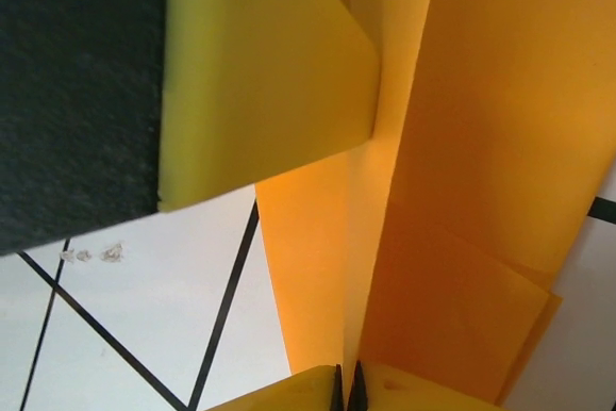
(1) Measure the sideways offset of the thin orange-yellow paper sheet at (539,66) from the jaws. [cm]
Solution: From here, 3.7 cm to the right.
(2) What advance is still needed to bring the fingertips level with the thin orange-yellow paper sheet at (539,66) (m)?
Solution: The thin orange-yellow paper sheet at (539,66) is 0.019 m ahead.
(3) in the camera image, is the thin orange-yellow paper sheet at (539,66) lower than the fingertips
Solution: No.
